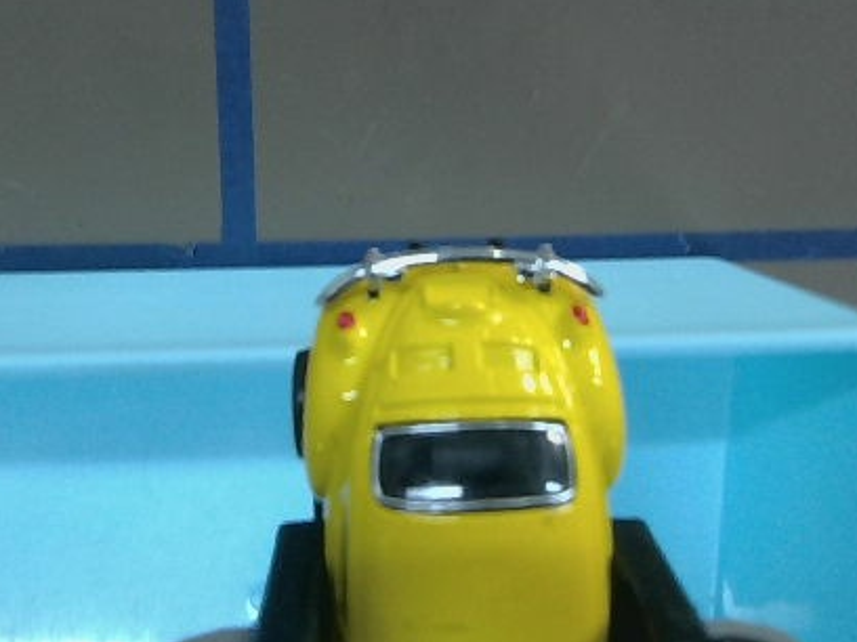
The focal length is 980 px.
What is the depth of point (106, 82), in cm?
27.9
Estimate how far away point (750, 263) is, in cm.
30.4
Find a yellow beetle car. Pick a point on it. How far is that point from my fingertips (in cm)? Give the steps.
Where the fingertips would meet: at (460, 576), depth ≈ 16.0 cm
Yellow beetle car: at (461, 429), depth ≈ 12.5 cm
Ahead = object depth - fingertip depth = 12.5 - 16.0 = -3.5 cm
Right of the fingertips ≈ -0.3 cm
Down from the fingertips ≈ -3.1 cm
Total distance = √(ahead² + right² + down²) = √((-3.5)² + (-0.3)² + (-3.1)²) = 4.7 cm
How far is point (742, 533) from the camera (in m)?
0.310
